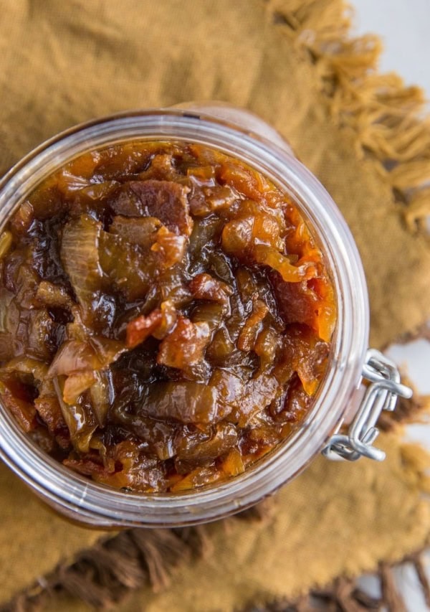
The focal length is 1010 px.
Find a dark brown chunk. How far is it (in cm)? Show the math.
Position in the image: (155, 203)
Edge pixels: (114, 192), (188, 212)
Size in the image = sqrt((188 - 114)^2 + (212 - 192)^2) = 77 px
Actual size ≈ 1.9 cm
Distance = focal length * actual size / size in the image = 1010 * 1.9 / 77 = 24.9 cm
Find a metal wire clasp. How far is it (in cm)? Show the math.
Position in the image: (369, 410)
Edge pixels: (349, 460), (390, 360)
Size in the image = sqrt((390 - 349)^2 + (460 - 360)^2) = 108 px
Actual size ≈ 3.0 cm
Distance = focal length * actual size / size in the image = 1010 * 3.0 / 108 = 28.1 cm
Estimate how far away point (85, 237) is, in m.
0.24
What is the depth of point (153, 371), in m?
0.25
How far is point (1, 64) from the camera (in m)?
0.32
